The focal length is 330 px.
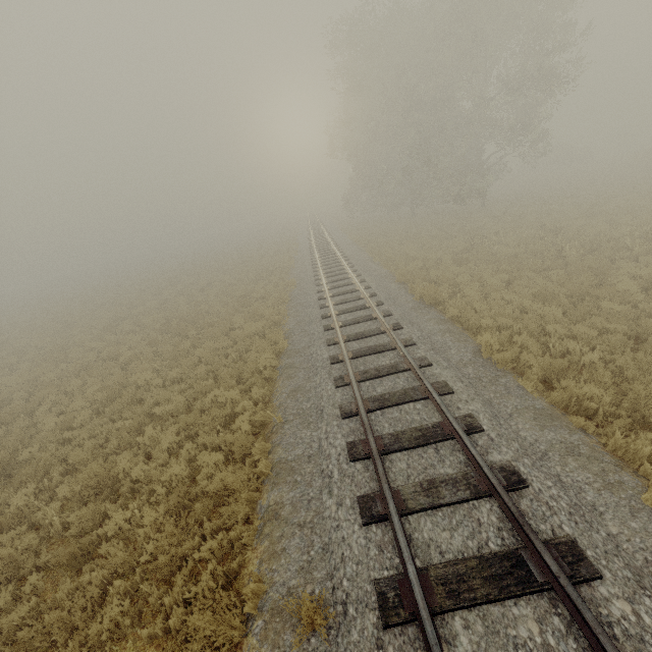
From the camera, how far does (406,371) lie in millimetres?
8172

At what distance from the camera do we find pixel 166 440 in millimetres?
8133

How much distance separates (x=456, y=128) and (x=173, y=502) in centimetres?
2936

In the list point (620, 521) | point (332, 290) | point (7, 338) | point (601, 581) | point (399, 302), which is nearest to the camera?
point (601, 581)

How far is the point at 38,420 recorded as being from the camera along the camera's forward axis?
10.9 meters

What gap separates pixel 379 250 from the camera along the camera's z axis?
22766 mm

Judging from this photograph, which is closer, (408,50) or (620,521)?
(620,521)

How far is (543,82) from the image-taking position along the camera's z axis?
810 inches

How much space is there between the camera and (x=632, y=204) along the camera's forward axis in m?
20.3

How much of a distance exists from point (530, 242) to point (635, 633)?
54.6 feet

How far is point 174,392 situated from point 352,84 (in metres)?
28.7

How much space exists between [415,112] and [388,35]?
8.17 metres

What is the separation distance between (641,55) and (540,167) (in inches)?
1203

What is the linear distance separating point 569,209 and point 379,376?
2172 cm

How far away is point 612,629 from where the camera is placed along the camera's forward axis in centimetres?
325

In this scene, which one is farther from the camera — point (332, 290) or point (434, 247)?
point (434, 247)

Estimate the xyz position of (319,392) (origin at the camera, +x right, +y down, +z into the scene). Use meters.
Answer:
(-0.17, 1.70, 8.30)

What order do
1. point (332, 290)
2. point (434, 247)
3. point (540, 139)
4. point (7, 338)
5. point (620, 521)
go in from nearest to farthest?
point (620, 521)
point (332, 290)
point (434, 247)
point (7, 338)
point (540, 139)

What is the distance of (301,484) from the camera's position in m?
5.89

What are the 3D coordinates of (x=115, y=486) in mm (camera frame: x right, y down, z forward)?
(-4792, 3655, 7426)

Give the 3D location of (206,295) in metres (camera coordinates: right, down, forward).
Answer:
(-8.42, -2.11, 22.94)

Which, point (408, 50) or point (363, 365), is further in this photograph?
point (408, 50)
